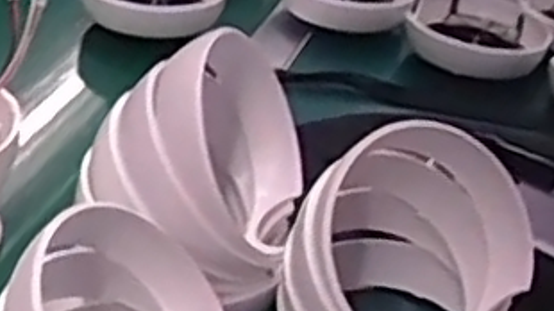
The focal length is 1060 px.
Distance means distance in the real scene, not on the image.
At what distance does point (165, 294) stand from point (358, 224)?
0.128 meters

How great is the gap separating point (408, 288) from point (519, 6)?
1.440 feet

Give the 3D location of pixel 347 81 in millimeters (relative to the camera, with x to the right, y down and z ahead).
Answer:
(55, -58, 827)

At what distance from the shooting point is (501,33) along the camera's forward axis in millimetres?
922

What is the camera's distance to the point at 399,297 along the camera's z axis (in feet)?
1.951

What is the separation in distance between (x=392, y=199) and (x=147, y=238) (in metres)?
0.147

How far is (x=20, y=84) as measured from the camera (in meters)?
1.407

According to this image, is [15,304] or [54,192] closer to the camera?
[15,304]

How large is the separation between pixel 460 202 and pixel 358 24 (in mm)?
357

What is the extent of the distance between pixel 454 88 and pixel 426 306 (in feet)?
0.929

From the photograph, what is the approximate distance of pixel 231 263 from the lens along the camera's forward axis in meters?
0.515

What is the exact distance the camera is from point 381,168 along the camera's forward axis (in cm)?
55.2

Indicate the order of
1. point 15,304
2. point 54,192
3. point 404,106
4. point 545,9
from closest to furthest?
point 15,304 < point 54,192 < point 404,106 < point 545,9

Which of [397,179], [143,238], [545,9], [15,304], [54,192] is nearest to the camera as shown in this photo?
[15,304]

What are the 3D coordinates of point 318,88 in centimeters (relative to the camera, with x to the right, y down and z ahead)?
(3.3, -5.2, 82.0)

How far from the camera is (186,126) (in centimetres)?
49.2

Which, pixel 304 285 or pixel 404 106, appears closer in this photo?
pixel 304 285

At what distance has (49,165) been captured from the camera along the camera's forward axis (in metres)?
0.664

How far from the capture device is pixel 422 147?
0.533 m

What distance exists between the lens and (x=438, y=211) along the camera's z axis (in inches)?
22.32

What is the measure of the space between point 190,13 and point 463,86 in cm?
22.2

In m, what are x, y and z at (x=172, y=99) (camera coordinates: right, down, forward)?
(-0.050, -0.027, 0.502)
